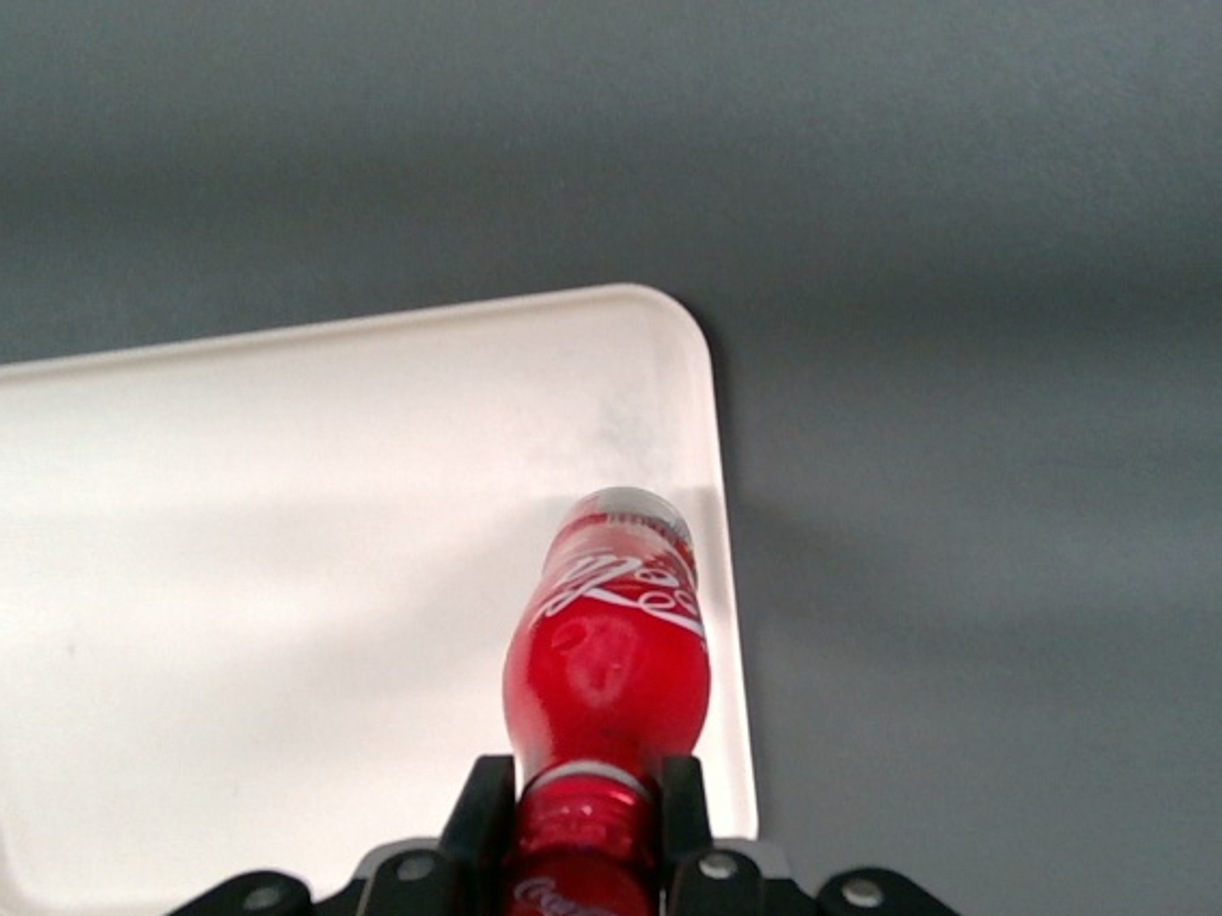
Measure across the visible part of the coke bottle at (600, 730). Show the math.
Physical size ≈ 4.3 cm
Edge pixels: (507, 730), (701, 730)
Size in the image = 701 - 507 = 194 px
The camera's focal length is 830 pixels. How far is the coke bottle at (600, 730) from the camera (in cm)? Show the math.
Distance = focal length · physical size / size in the image = 830 · 4.3 / 194 = 18.4 cm
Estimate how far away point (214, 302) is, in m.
0.348
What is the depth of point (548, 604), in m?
0.197
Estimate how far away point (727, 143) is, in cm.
32.6
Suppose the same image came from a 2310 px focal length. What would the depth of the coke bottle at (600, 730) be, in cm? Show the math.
Distance = focal length · physical size / size in the image = 2310 · 4.3 / 194 = 51.2 cm
